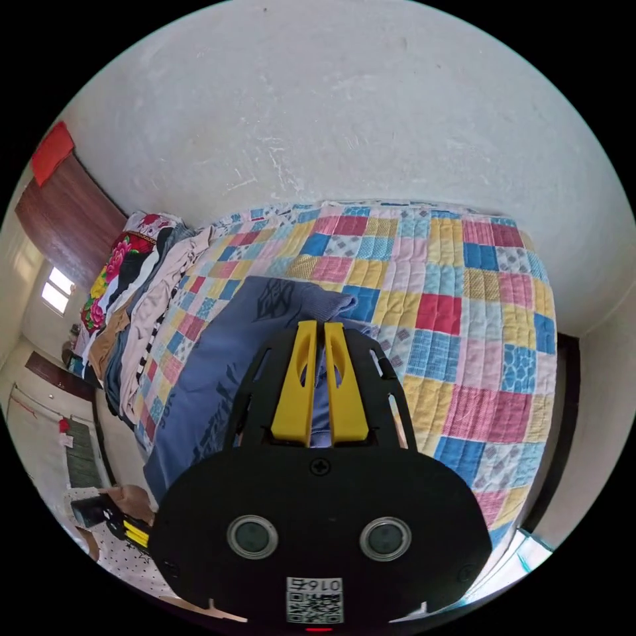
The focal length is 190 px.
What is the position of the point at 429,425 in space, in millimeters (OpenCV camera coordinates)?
(150, 140, 204)

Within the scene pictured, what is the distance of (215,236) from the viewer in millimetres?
743

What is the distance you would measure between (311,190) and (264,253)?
0.250 m

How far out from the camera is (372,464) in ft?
0.145

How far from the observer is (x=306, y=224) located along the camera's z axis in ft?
1.630

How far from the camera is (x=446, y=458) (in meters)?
0.174

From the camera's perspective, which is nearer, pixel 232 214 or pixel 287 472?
pixel 287 472

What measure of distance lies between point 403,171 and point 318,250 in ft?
0.987

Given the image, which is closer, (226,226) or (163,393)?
(163,393)

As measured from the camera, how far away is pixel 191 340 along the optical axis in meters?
0.479

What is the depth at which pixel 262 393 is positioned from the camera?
71 mm

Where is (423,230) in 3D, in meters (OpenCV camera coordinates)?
(0.234, -0.205, 0.350)

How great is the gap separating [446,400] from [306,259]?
39.6 centimetres

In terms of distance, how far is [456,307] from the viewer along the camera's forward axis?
261mm

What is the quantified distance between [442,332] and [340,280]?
0.712 feet

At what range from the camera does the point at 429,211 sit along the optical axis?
35.9cm

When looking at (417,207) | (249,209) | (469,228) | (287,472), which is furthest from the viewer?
(249,209)

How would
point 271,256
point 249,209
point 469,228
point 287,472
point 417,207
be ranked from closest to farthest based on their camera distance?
1. point 287,472
2. point 469,228
3. point 417,207
4. point 271,256
5. point 249,209

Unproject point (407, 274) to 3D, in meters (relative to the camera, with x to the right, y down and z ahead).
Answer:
(0.169, -0.092, 0.325)

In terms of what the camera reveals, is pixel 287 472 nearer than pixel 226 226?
Yes

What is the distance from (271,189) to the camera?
54.0 centimetres

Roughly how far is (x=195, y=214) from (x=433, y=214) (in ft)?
3.564

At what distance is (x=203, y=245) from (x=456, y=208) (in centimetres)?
95.6
